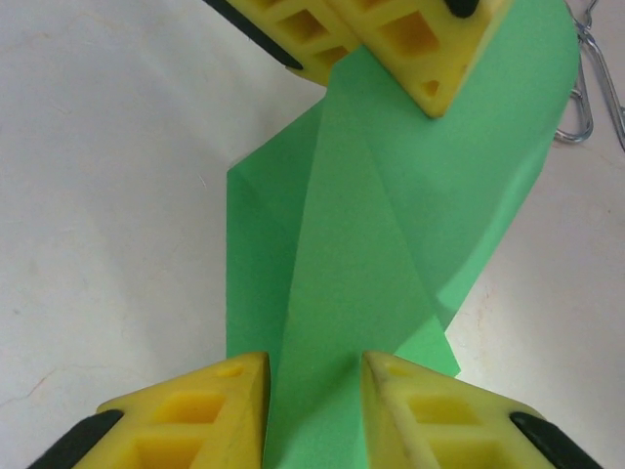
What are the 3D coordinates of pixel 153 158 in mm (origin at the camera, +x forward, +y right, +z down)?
(137, -56, -27)

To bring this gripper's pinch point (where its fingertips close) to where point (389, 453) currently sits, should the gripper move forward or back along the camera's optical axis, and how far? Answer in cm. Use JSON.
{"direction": "back", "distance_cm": 2.8}

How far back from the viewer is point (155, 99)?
14.7 centimetres

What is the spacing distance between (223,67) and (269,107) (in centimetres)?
2.7

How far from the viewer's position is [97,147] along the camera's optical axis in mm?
133

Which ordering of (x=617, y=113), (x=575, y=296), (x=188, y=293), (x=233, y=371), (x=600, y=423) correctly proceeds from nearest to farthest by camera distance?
(x=233, y=371) < (x=188, y=293) < (x=600, y=423) < (x=575, y=296) < (x=617, y=113)

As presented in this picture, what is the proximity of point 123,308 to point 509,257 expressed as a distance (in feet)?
0.50

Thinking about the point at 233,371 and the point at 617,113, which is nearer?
the point at 233,371

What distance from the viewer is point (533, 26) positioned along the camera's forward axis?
10.6 centimetres

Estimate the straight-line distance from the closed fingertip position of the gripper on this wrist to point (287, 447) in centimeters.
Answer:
2.1

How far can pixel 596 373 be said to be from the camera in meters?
0.16

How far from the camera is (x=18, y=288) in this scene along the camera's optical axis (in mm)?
109

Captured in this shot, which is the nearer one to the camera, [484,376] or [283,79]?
[484,376]

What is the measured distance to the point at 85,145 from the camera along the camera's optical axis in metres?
0.13

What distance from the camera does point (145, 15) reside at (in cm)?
16.2

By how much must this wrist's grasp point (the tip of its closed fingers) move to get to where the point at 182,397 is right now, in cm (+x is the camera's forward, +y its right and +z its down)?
(-2.3, -2.5, -0.3)

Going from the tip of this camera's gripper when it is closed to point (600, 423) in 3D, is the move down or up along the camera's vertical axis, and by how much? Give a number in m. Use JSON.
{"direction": "down", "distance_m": 0.040}

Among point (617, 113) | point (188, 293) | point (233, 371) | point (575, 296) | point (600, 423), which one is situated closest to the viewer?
point (233, 371)

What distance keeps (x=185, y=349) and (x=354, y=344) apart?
52 mm

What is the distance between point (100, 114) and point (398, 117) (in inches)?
4.27

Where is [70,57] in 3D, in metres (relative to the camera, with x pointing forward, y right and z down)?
(0.144, -0.091, -0.067)

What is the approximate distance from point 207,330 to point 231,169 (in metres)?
0.06

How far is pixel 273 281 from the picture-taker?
130mm

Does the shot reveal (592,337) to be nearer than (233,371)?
No

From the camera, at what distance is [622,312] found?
6.90 inches

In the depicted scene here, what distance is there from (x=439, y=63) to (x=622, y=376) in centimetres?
16.6

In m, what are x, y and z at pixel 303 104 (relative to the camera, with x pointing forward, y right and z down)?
(0.168, -0.003, -0.057)
